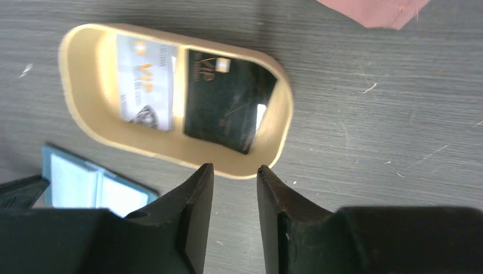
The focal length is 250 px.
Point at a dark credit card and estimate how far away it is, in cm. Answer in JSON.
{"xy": [230, 84], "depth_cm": 21.6}
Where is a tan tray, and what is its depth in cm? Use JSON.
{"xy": [87, 54], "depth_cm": 22.1}
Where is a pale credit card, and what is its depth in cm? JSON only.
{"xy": [146, 56], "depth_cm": 22.2}
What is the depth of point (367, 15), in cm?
17.0
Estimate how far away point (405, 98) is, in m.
0.196
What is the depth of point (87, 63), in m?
0.225
